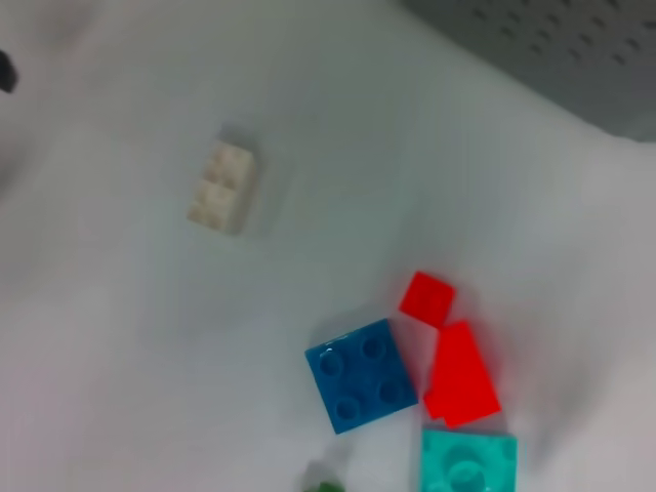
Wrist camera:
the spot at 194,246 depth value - 0.23 m
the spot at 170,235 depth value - 0.24 m
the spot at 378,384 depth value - 0.21 m
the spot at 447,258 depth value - 0.23 m
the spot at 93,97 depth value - 0.24 m
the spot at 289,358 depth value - 0.23 m
